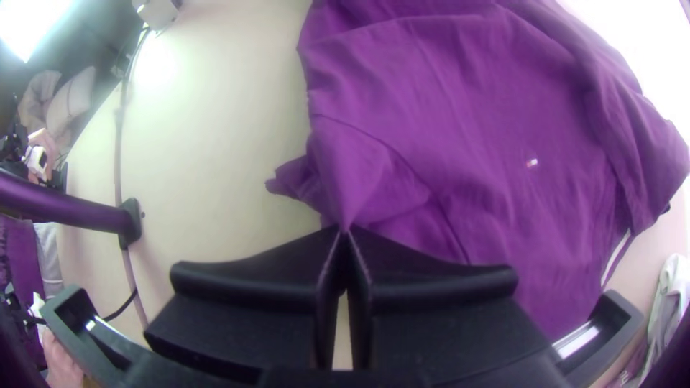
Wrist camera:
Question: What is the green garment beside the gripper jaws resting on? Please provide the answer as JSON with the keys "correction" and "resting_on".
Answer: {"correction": "The garment is purple, not green.", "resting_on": "a pale, light-coloured surface"}

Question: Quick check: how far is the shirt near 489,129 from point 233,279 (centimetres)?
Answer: It's about 16.6 cm.

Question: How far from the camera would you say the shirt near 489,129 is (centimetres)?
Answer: Approximately 14.6 cm.

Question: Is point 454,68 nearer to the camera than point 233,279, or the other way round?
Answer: I'd say point 233,279.

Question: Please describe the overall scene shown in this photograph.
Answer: A black two-jawed gripper is seen from close above a pale work surface, with its jaw tips meeting at the edge of a purple garment. The garment lies spread and wrinkled across the right side of the view. Cables, equipment and other cloth items appear around the edges, and a bright light shines at the upper left.

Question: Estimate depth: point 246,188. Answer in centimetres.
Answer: Point 246,188 sits about 17.2 cm away.

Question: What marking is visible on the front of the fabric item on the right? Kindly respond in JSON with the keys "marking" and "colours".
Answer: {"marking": "a small rectangular logo", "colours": ["white", "red"]}

